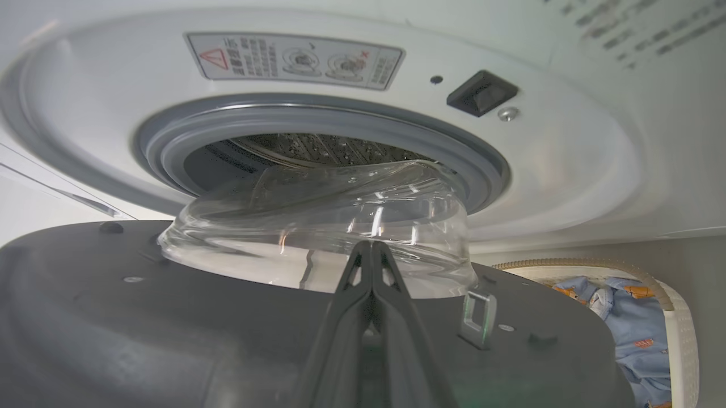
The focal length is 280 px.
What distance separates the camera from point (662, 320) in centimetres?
34.2

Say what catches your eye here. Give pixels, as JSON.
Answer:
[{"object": "steel drum", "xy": [317, 147]}, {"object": "glass bowl", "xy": [317, 227]}, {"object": "door", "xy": [113, 295]}, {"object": "grey gasket", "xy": [317, 122]}]

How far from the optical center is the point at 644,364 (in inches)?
12.99

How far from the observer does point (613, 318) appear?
391mm

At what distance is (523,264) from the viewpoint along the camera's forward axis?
1.370ft
